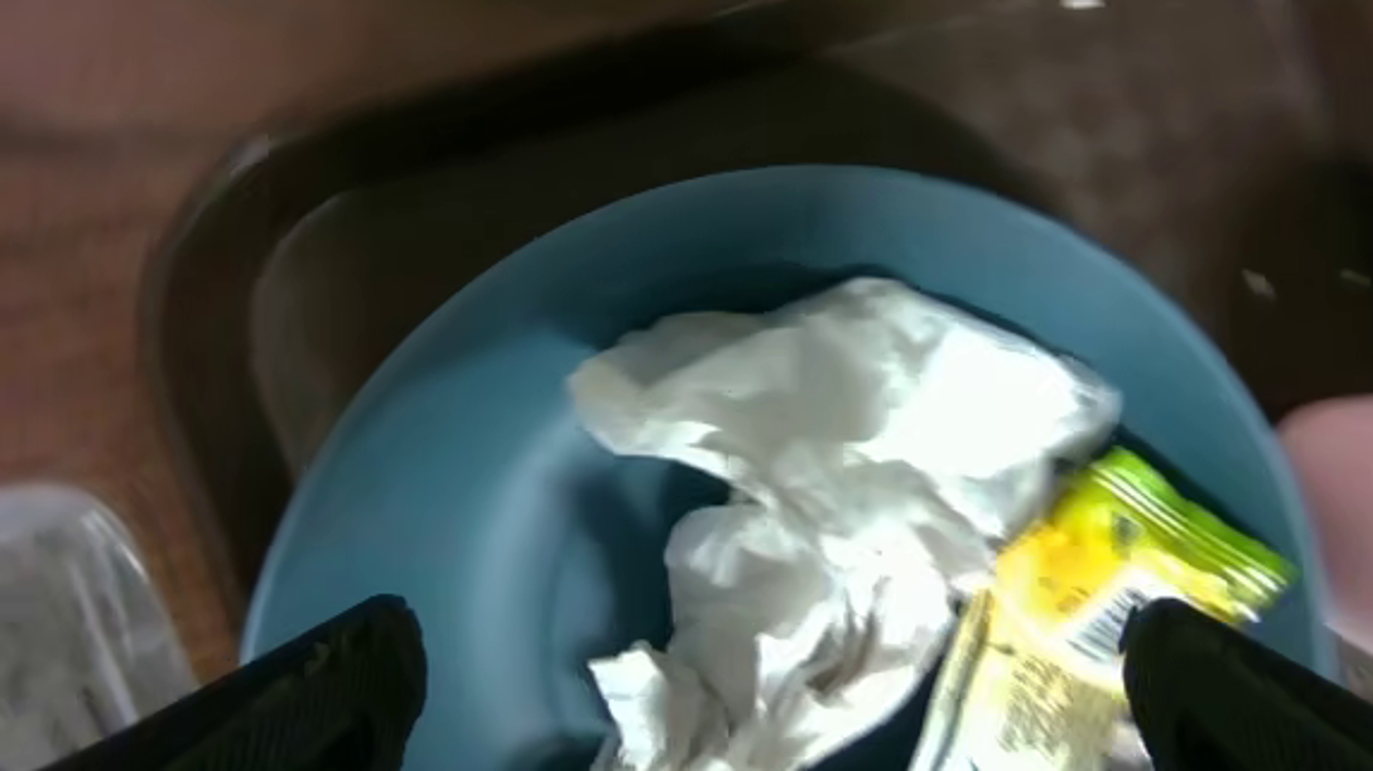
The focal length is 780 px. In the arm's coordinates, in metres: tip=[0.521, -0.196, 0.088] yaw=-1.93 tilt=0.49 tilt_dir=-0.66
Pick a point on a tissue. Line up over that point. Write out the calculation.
Tissue: at (839, 446)
Where the gripper would land: (725, 550)
Gap right in the picture ≈ 0.021 m
Gap up in the picture ≈ 0.020 m
Picture right, in the arm's axes = (cos(yaw), sin(yaw)) = (cos(-1.93), sin(-1.93)) = (-0.352, -0.936)
Picture up, in the arm's axes = (-sin(yaw), cos(yaw)) = (0.936, -0.352)
Move = gap right × picture right + gap up × picture up = 0.021 × (-0.352, -0.936) + 0.020 × (0.936, -0.352) = (0.011, -0.027) m
Target = tip + move = (0.521, -0.196) + (0.011, -0.027) = (0.532, -0.223) m
Length of the move = √(0.011² + (-0.027)²) = 0.029 m
Lined up before moving (within 0.02 m)? 0.029 ≥ 0.02, so no
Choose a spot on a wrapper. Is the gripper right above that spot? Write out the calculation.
Wrapper: at (1103, 592)
Where the gripper would land: (725, 550)
Gap right in the picture ≈ 0.078 m
Gap up in the picture ≈ -0.012 m
Picture right, in the arm's axes = (cos(yaw), sin(yaw)) = (cos(-1.93), sin(-1.93)) = (-0.352, -0.936)
Picture up, in the arm's axes = (-sin(yaw), cos(yaw)) = (0.936, -0.352)
Move = gap right × picture right + gap up × picture up = 0.078 × (-0.352, -0.936) + (-0.012) × (0.936, -0.352) = (-0.039, -0.069) m
Target = tip + move = (0.521, -0.196) + (-0.039, -0.069) = (0.482, -0.265) m
Length of the move = √((-0.039)² + (-0.069)²) = 0.079 m
Lined up (within 0.02 m)? 0.079 ≥ 0.02, so no
